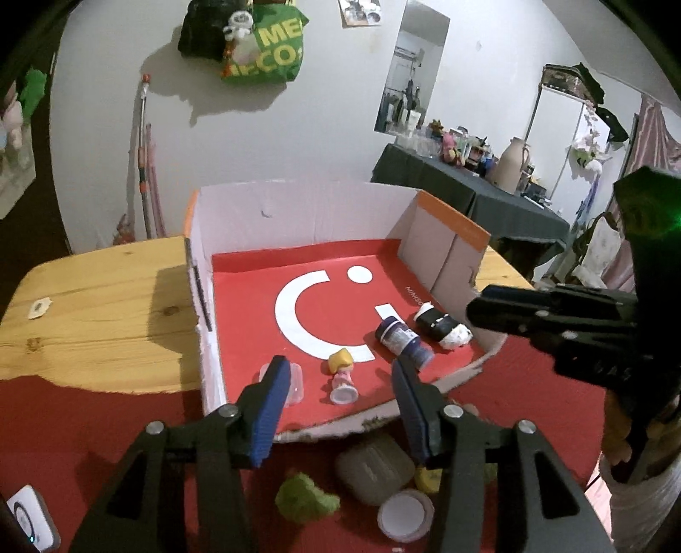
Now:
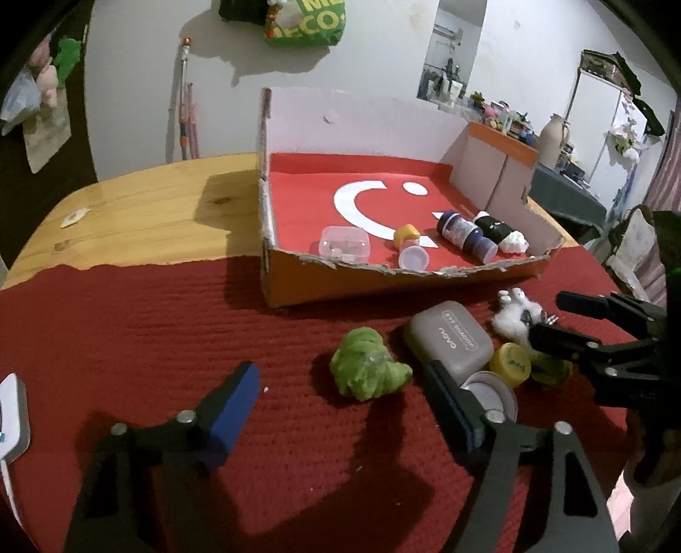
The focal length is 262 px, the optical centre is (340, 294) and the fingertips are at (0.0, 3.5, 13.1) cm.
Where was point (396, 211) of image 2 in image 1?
[337, 313]
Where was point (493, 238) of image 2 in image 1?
[434, 339]
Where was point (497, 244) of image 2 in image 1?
[437, 345]
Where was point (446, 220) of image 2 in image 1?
[384, 328]
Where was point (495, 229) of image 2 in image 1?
[436, 326]
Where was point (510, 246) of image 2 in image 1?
[451, 344]
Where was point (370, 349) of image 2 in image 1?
[302, 495]
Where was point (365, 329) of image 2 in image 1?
[298, 476]
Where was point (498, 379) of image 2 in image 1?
[417, 493]
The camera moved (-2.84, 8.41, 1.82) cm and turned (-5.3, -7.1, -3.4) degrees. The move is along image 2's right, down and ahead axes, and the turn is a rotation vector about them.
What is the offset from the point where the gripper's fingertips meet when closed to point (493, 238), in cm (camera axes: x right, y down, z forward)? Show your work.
Match in image 1: (434, 339)
Lens distortion: too large to triangulate
Depth: about 22.9 cm
Right of the camera: about 15.6 cm
Down from the camera: about -5.7 cm
Offset = (right, down, depth) - fingertips = (15.6, -5.7, 22.9) - (0.0, 3.5, 13.1) = (15.6, -9.2, 9.8) cm
Would closing now pinch that exact spot? no
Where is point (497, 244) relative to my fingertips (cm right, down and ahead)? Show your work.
Match in image 1: (437, 345)
Lens distortion: too large to triangulate
Depth: about 22.7 cm
Right of the camera: about 15.9 cm
Down from the camera: about -5.1 cm
Offset = (right, down, depth) - fingertips = (15.9, -5.1, 22.7) - (0.0, 3.5, 13.1) = (15.9, -8.6, 9.6) cm
Would closing now pinch that exact spot? no
